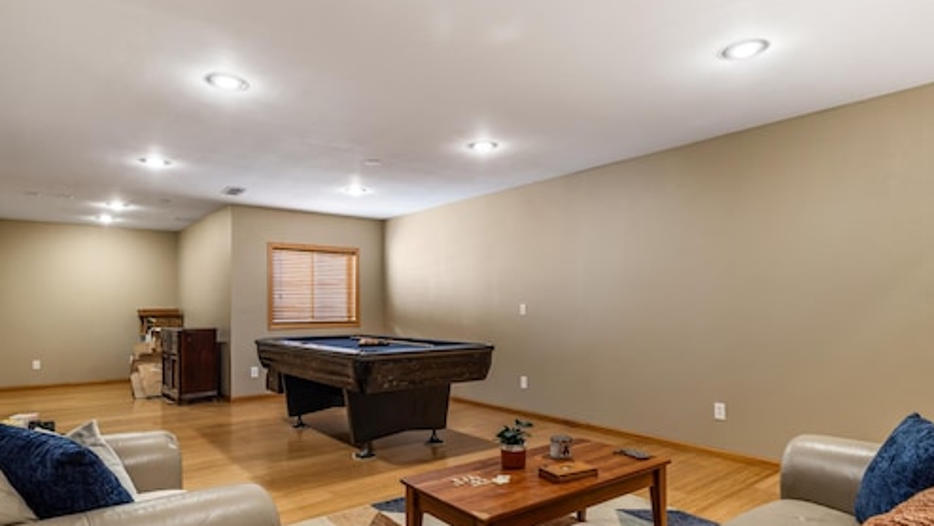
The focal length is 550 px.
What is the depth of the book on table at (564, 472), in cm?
228.3
